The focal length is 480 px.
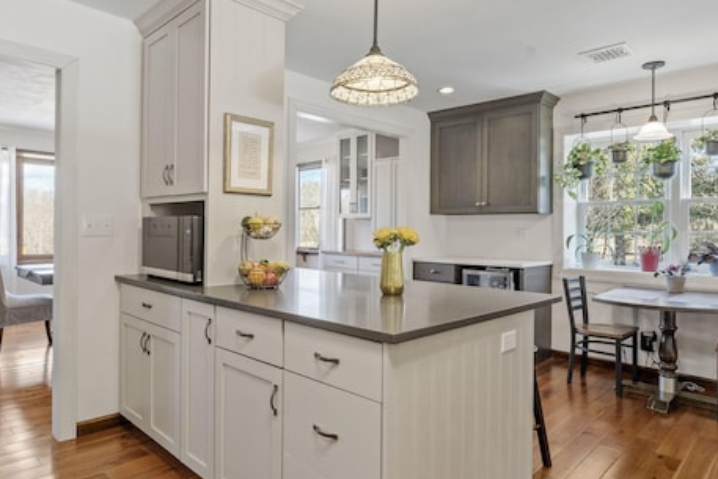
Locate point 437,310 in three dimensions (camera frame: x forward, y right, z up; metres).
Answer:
(1.77, 0.28, -0.26)

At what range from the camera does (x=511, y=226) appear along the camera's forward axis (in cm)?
500

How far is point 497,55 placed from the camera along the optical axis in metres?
3.63

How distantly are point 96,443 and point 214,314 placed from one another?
4.25 ft

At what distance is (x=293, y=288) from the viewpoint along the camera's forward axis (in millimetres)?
2408

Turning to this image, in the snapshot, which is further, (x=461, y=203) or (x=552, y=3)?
(x=461, y=203)

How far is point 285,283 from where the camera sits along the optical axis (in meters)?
2.61

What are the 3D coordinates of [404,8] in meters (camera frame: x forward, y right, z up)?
(2.84, 0.26, 1.33)

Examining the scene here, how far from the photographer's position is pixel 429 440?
1.50 metres

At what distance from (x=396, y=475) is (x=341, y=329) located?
447 mm

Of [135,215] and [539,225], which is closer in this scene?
[135,215]

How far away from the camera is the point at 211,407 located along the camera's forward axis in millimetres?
2044

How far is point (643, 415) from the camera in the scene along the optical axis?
3.26m

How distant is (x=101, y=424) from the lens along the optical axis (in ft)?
9.04

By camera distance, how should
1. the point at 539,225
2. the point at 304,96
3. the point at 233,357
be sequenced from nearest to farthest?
the point at 233,357 → the point at 304,96 → the point at 539,225

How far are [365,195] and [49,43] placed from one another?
11.9 ft

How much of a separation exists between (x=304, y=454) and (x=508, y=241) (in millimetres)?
3874

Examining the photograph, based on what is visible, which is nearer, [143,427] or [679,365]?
[143,427]

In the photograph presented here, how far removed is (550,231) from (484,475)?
3.41 meters

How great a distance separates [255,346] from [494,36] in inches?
103

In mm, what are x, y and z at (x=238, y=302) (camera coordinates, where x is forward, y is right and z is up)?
(1917, -493, -255)

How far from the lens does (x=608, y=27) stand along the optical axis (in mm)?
3166

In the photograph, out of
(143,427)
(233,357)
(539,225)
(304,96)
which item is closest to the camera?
(233,357)
